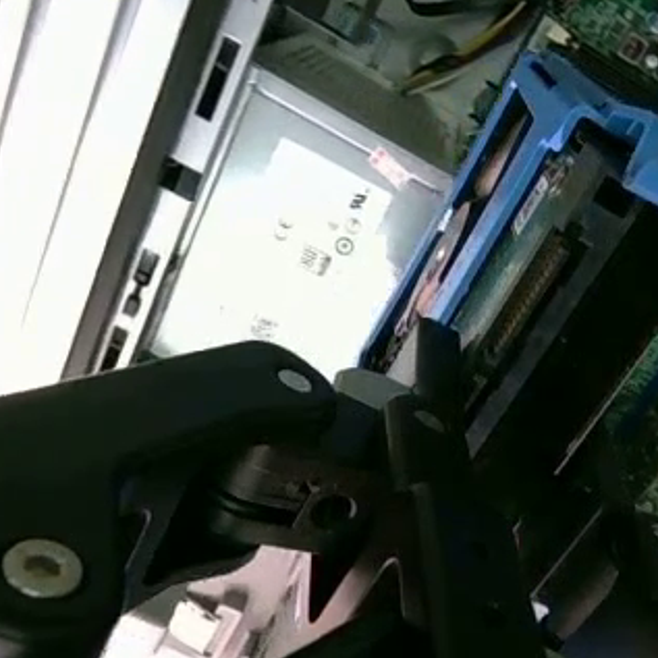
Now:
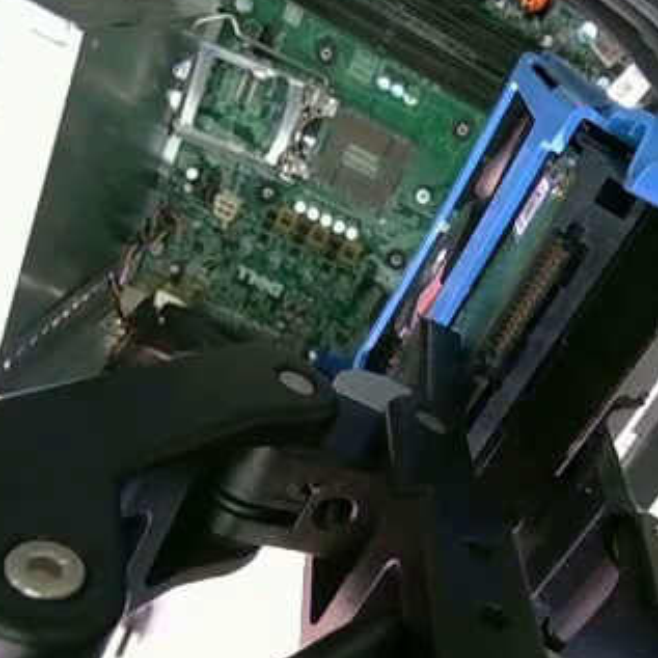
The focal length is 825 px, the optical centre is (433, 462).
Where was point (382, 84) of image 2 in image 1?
hidden
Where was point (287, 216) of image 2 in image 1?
hidden
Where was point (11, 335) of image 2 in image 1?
hidden
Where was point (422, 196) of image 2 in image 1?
hidden
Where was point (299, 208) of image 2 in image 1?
hidden
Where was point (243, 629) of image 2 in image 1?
out of view
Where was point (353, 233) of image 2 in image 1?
hidden
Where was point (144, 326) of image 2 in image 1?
hidden
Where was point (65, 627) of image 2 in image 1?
on the gripper
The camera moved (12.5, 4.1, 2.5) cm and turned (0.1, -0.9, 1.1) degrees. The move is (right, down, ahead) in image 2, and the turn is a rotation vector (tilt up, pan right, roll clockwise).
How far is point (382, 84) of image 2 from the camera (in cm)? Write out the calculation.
Match in image 1: hidden, so can't triangulate
Estimated depth ≈ 39.0 cm
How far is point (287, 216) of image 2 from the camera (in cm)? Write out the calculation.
Match in image 1: hidden, so can't triangulate
Estimated depth ≈ 42.5 cm
